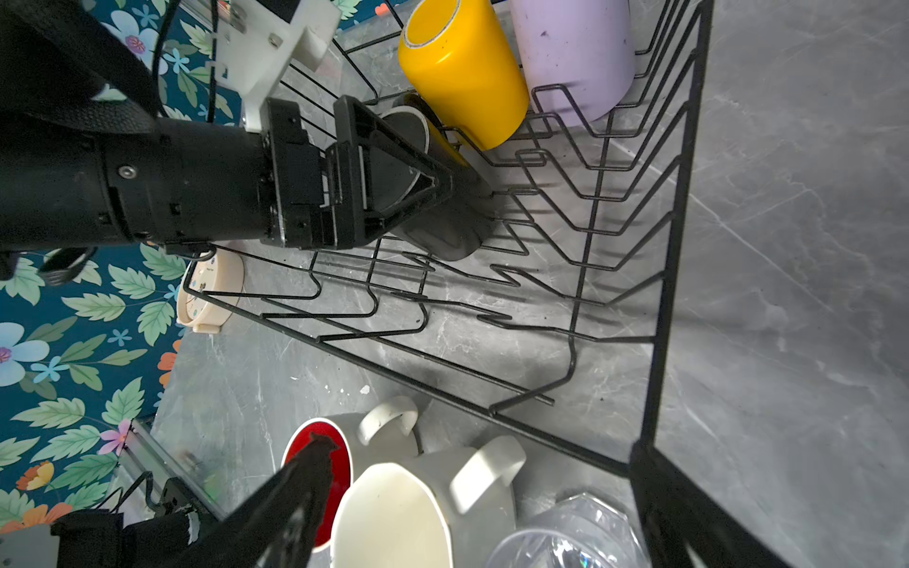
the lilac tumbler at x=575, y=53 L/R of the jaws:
Right.
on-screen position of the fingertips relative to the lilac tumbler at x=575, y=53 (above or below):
Below.
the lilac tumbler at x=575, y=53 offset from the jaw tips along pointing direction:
19.1 centimeters.
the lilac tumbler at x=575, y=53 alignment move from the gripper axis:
7.0 centimeters to the right, 11.5 centimeters up.
